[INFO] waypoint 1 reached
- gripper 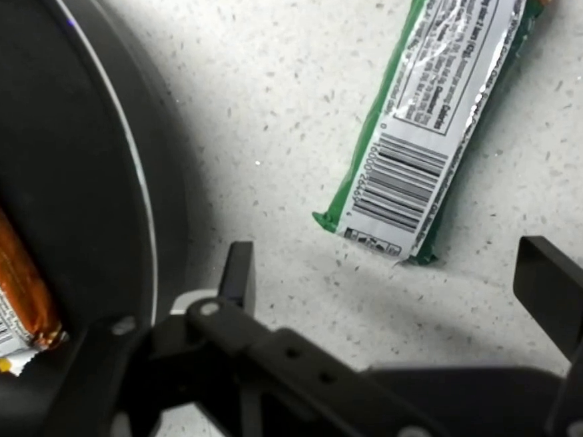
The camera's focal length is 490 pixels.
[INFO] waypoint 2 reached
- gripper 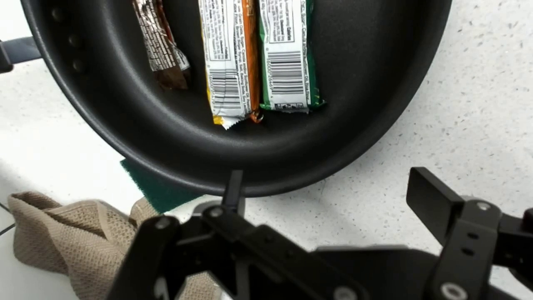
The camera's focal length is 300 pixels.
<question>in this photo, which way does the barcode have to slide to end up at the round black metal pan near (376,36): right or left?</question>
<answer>right</answer>
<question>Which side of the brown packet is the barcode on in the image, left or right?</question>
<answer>right</answer>
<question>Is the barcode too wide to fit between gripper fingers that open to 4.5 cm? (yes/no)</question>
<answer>no</answer>
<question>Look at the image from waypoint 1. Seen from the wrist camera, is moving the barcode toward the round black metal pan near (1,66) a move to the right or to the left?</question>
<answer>left</answer>
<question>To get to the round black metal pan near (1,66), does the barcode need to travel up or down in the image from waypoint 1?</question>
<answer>up</answer>
